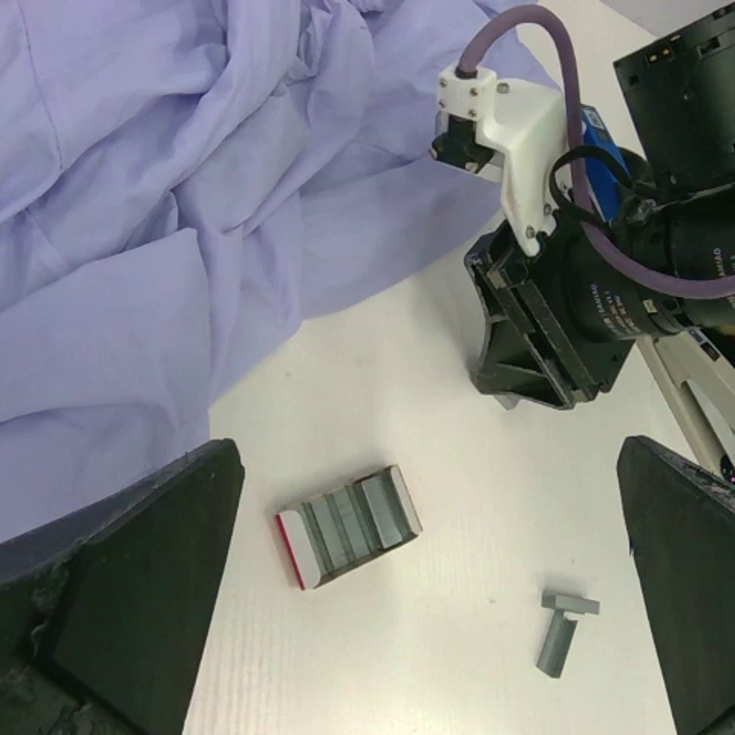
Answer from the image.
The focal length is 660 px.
### Tell me whether the jaws would still fall short of the box at column 296, row 555 once pushed 1 in along their axis.
Yes.

### is the box at column 296, row 555 on the gripper's right side
No.

